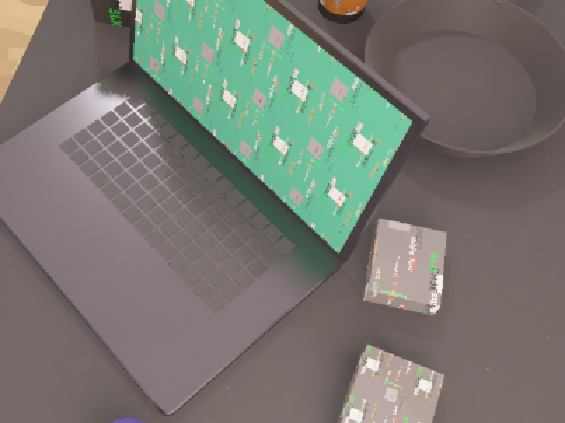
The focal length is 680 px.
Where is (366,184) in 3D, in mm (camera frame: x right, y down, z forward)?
(74, -24, 615)

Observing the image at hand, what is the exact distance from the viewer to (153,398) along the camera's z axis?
0.619 meters

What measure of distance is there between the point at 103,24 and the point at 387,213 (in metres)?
0.425

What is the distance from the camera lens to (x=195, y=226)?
70.6 cm

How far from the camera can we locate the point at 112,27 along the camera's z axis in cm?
84.1

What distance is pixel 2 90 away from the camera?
74.00 inches

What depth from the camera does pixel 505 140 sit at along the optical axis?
806 millimetres

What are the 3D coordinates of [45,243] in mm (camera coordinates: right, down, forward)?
(-244, 33, 681)

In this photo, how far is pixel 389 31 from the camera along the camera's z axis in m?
0.842

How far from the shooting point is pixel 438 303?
0.676 meters

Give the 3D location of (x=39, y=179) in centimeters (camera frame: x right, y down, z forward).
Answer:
(-26.2, -3.4, 71.5)

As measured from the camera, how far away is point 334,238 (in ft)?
2.267

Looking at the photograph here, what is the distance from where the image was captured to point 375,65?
32.29 inches

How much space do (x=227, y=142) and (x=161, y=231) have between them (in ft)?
0.406
